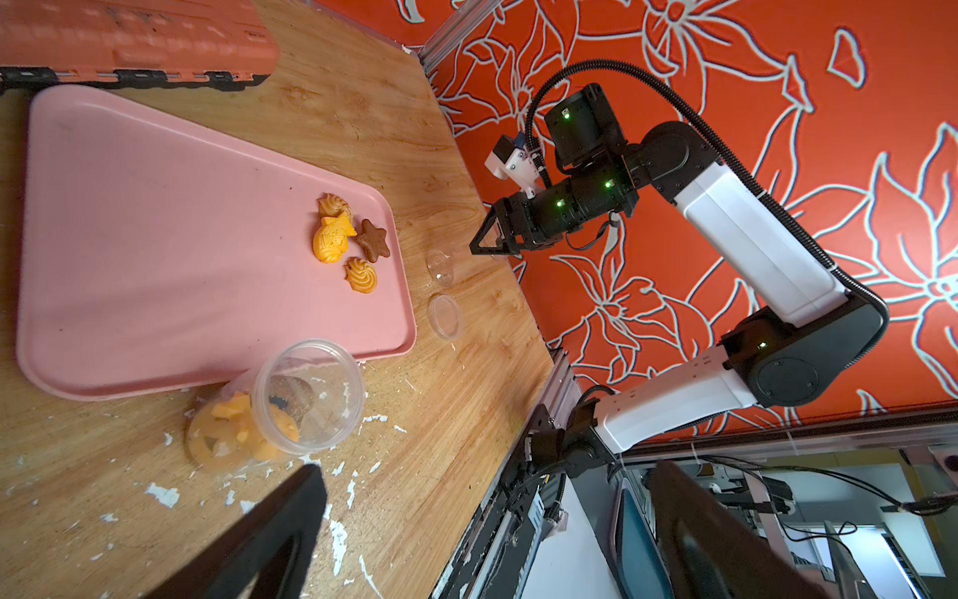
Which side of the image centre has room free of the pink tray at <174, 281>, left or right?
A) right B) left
A) right
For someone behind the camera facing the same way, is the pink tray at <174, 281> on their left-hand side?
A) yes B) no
A) yes
